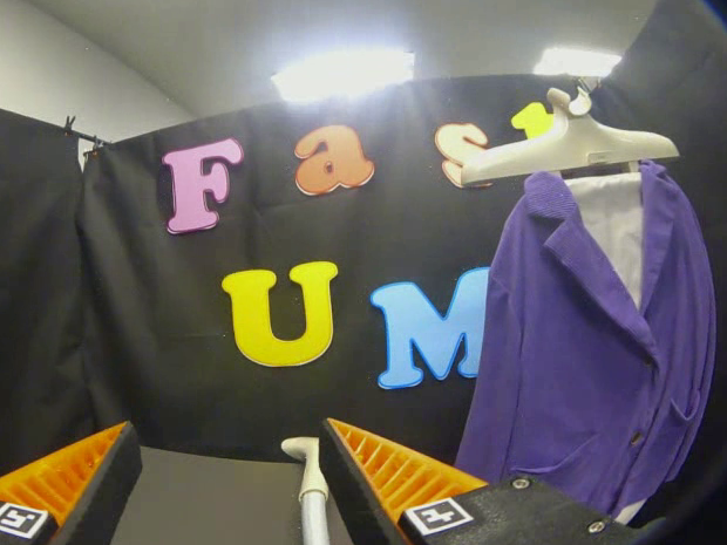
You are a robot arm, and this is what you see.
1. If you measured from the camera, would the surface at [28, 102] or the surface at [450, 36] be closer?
The surface at [28, 102]
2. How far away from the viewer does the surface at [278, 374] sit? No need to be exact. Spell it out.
Ninety-six centimetres
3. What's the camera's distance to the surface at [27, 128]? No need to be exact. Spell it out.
Seventy-seven centimetres
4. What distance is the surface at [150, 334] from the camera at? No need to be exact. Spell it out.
Ninety-three centimetres
